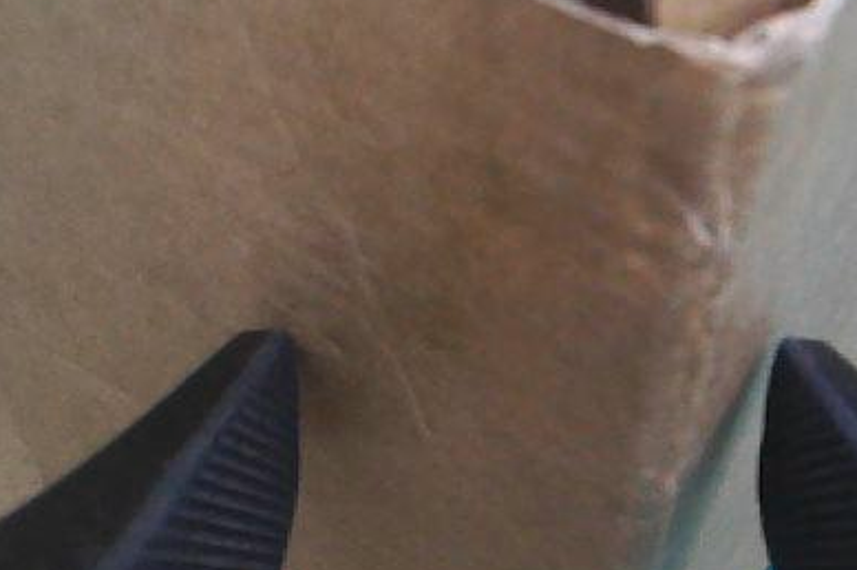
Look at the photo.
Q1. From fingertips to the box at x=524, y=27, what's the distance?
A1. 5.7 cm.

